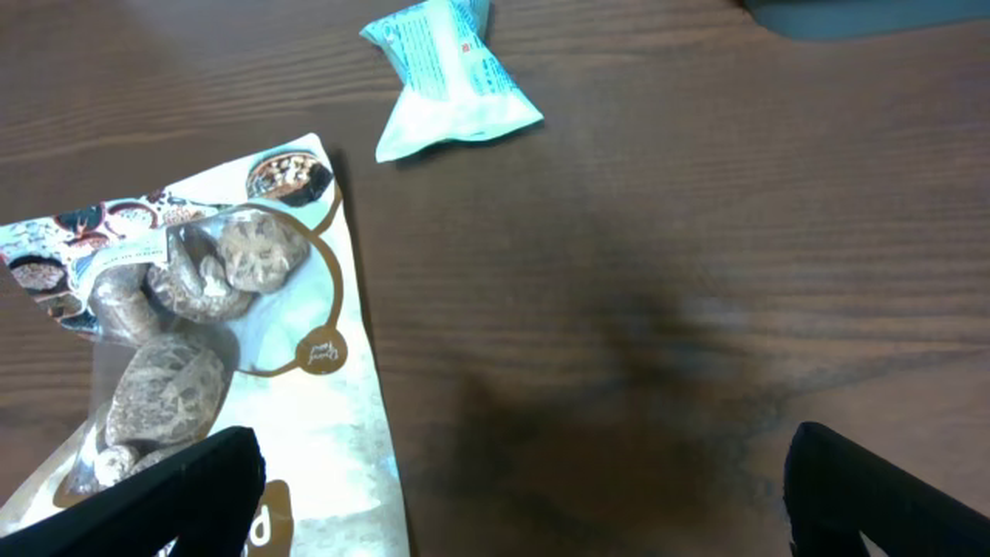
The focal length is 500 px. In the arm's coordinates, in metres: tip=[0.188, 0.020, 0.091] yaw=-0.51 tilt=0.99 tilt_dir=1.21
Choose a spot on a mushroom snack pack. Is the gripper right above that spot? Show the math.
Mushroom snack pack: at (194, 273)
Spot straight below the gripper: (556, 509)
Error right in the picture ≈ -0.155 m
Error up in the picture ≈ 0.095 m
Picture right, in the arm's axes = (cos(yaw), sin(yaw)) = (cos(-0.51), sin(-0.51)) = (0.873, -0.488)
Picture up, in the arm's axes = (-sin(yaw), cos(yaw)) = (0.488, 0.873)
Move = error right * picture right + error up * picture up = -0.155 * (0.873, -0.488) + 0.095 * (0.488, 0.873) = (-0.089, 0.159) m
Target = tip + move = (0.188, 0.020) + (-0.089, 0.159) = (0.099, 0.179) m
Distance to move = sqrt((-0.089)^2 + 0.159^2) = 0.182 m
Lined up (within 0.02 m)? 0.182 >= 0.02, so no
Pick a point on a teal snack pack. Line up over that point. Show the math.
Teal snack pack: at (461, 102)
Spot straight below the gripper: (556, 509)
Error right in the picture ≈ -0.036 m
Error up in the picture ≈ 0.187 m
Picture right, in the arm's axes = (cos(yaw), sin(yaw)) = (cos(-0.51), sin(-0.51)) = (0.873, -0.488)
Picture up, in the arm's axes = (-sin(yaw), cos(yaw)) = (0.488, 0.873)
Move = error right * picture right + error up * picture up = -0.036 * (0.873, -0.488) + 0.187 * (0.488, 0.873) = (0.060, 0.181) m
Target = tip + move = (0.188, 0.020) + (0.060, 0.181) = (0.248, 0.201) m
Distance to move = sqrt(0.060^2 + 0.181^2) = 0.191 m
Already lined up (within 0.02 m)? 0.191 >= 0.02, so no
